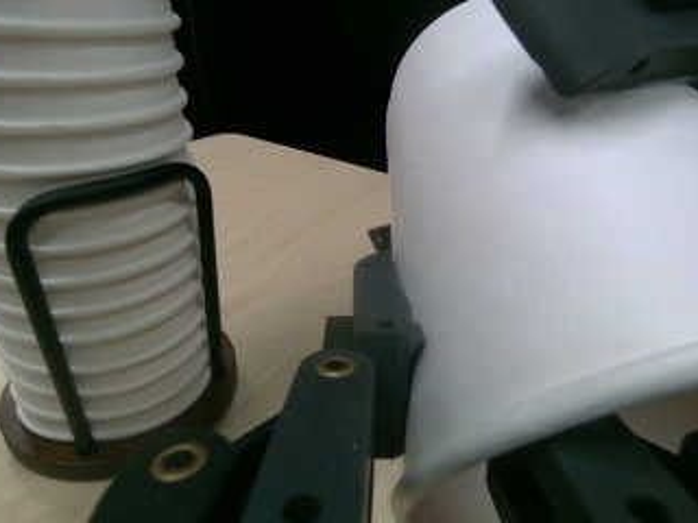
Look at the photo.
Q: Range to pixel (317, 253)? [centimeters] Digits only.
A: 38.0
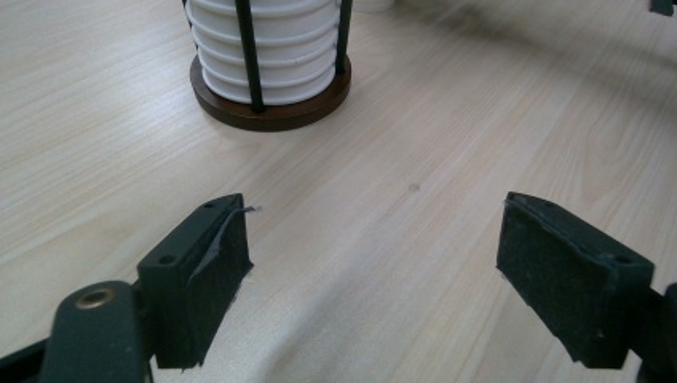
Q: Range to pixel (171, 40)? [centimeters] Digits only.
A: 26.8
